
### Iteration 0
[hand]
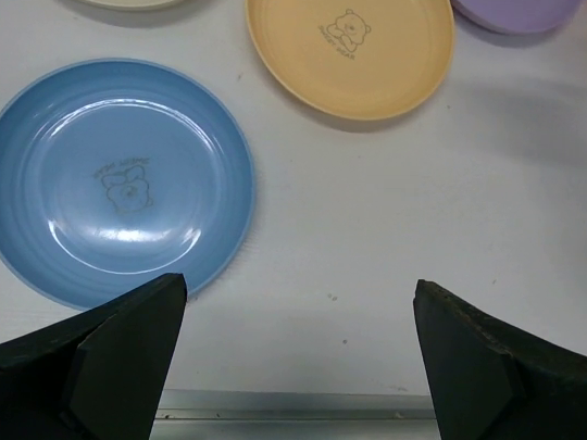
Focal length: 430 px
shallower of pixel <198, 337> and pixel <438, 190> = pixel <198, 337>
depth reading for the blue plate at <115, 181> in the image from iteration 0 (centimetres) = 34.7

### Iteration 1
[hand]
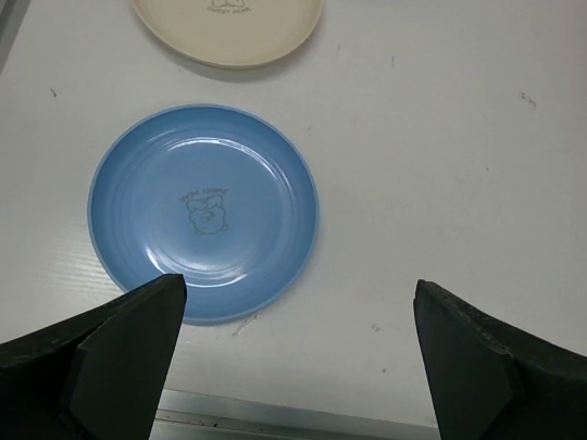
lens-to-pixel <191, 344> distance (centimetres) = 37.2
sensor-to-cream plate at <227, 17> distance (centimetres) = 45.6
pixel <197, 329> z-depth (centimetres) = 37.5

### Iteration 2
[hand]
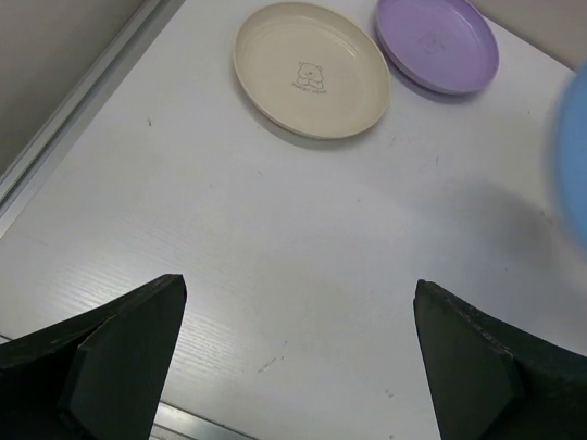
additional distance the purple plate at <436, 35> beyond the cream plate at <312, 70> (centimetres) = 9.0
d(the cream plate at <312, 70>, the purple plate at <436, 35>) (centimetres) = 22.5
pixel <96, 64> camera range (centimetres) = 48.1

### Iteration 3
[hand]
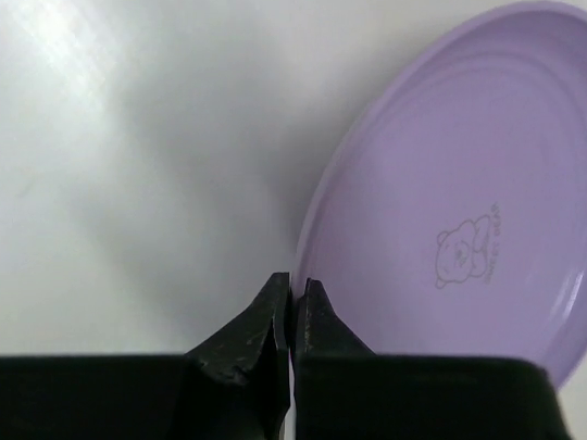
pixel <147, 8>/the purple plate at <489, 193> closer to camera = pixel <147, 8>
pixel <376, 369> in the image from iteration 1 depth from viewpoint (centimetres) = 39.2
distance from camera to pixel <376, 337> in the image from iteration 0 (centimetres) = 37.2
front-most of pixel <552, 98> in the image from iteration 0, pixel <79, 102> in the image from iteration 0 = pixel <79, 102> in the image from iteration 0
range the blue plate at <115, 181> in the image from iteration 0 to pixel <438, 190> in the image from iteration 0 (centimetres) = 28.6
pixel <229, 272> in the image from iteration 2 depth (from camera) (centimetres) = 41.9
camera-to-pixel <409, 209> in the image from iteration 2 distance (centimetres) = 50.2
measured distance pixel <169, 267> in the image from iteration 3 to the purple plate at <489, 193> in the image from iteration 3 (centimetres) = 14.5
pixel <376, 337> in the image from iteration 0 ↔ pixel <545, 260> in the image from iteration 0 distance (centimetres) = 19.6
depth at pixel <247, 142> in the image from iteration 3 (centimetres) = 17.6
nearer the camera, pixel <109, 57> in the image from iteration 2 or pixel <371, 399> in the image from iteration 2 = pixel <371, 399> in the image from iteration 2
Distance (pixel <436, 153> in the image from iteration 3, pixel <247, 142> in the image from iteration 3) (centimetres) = 7.8
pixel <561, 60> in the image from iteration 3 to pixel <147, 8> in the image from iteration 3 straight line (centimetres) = 17.1
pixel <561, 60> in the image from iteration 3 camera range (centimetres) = 18.3
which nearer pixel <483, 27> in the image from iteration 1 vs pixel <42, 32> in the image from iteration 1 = pixel <42, 32> in the image from iteration 1
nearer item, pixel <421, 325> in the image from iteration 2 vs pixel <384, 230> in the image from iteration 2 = pixel <421, 325> in the image from iteration 2
